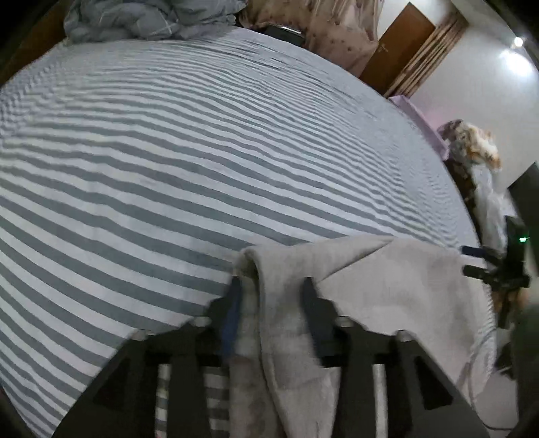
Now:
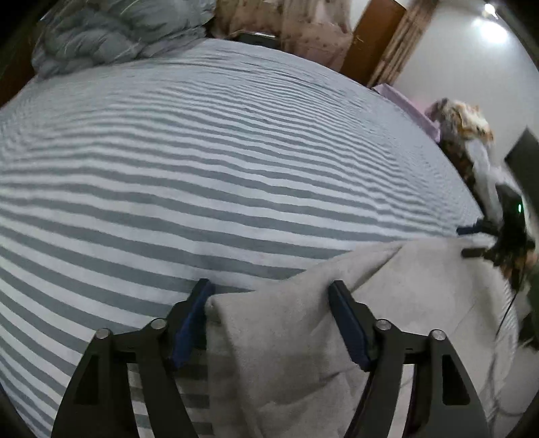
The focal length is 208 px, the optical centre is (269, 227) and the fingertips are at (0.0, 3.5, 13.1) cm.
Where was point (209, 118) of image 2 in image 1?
[244, 108]
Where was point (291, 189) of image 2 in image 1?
[308, 179]
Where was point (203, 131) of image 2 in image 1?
[240, 120]
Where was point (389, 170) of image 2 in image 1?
[392, 178]
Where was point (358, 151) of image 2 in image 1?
[367, 157]
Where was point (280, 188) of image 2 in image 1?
[300, 177]
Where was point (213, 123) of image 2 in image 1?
[248, 113]
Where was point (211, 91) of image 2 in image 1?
[245, 83]
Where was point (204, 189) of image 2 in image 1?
[242, 168]
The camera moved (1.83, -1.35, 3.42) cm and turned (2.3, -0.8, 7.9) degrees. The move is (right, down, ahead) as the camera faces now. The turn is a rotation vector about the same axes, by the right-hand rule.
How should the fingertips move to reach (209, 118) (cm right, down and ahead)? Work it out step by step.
In image 1: (244, 108)
Lens distortion: too large to triangulate
Depth ≈ 19.0 cm
Right of the camera ≈ -6.4 cm
Down from the camera ≈ -11.5 cm
Offset = (right, down, depth) - fingertips = (-6.4, -11.5, 19.0) - (0.0, 3.5, 13.1) = (-6.4, -15.0, 5.9) cm
Between the fingers? no
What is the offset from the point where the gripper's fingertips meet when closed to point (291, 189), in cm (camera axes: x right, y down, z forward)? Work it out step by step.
In image 1: (308, 179)
Lens distortion: too large to triangulate
Depth ≈ 16.5 cm
Right of the camera = (x - centre x) * depth / focal length = (291 - 269) * 16.5 / 208 = 1.7 cm
Down from the camera = (y - centre y) * depth / focal length = (189 - 227) * 16.5 / 208 = -3.0 cm
Offset = (right, down, depth) - fingertips = (1.7, -3.0, 16.5) - (0.0, 3.5, 13.1) = (1.7, -6.5, 3.4) cm
Between the fingers? no
